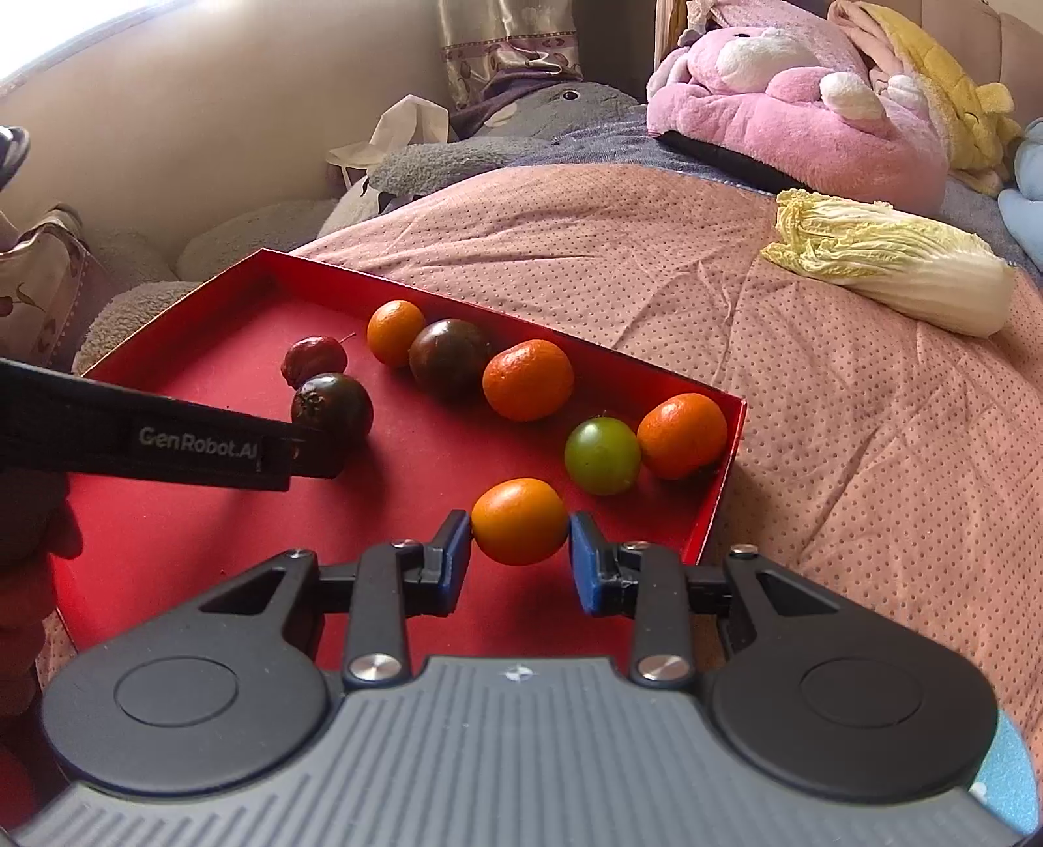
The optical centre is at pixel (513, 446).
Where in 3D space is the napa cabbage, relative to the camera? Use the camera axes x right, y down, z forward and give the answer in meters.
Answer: [0.267, -0.098, 0.254]
